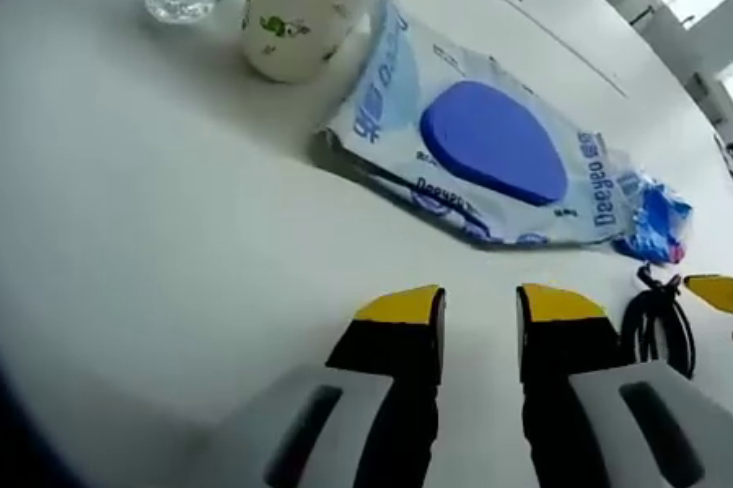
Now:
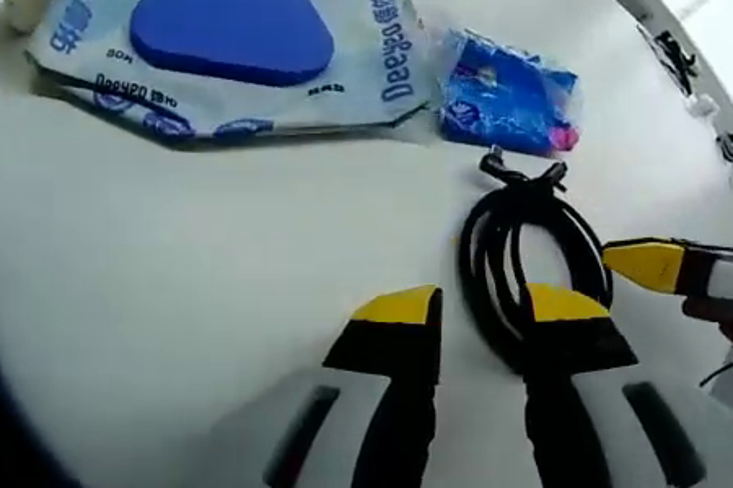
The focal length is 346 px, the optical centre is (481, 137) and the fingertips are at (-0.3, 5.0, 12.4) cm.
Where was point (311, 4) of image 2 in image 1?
[548, 135]
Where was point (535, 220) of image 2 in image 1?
[657, 312]
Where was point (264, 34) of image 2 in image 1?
[527, 162]
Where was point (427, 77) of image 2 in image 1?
[625, 212]
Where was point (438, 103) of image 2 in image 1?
[629, 231]
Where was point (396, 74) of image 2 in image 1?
[603, 205]
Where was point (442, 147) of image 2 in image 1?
[615, 257]
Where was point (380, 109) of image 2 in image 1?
[595, 232]
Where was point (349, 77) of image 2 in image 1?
[577, 204]
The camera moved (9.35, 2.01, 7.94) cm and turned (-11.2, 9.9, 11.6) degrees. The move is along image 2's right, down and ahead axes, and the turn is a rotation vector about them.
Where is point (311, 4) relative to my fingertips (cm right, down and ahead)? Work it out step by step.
Match in image 1: (548, 135)
Lens distortion: too large to triangulate
Depth by eye ≈ 16.4 cm
Right of the camera ≈ -9.4 cm
Down from the camera ≈ -7.4 cm
From the fingertips = (right, down, depth) − fingertips = (-9.4, -7.4, 16.4) − (-0.3, 5.0, 12.4) = (-9.1, -12.4, 4.0) cm
Between the fingers? no
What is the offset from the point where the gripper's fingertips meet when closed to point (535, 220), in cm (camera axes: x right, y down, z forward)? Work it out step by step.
Match in image 1: (657, 312)
Lens distortion: too large to triangulate
Depth by eye ≈ 20.4 cm
Right of the camera ≈ 3.3 cm
Down from the camera ≈ 5.1 cm
From the fingertips = (right, down, depth) − fingertips = (3.3, 5.1, 20.4) − (-0.3, 5.0, 12.4) = (3.6, 0.1, 8.0) cm
Between the fingers? no
